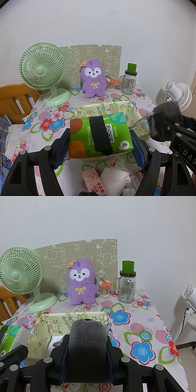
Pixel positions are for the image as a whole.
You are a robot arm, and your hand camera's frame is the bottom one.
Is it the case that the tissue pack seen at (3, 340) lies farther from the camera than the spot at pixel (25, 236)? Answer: no
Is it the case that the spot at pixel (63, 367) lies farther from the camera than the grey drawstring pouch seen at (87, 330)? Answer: no
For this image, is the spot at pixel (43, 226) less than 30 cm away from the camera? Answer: no
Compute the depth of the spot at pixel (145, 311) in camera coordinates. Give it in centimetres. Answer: 45.6 cm
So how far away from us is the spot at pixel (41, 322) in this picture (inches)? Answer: 11.6 in
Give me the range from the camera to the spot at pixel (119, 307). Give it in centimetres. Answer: 48.9 cm
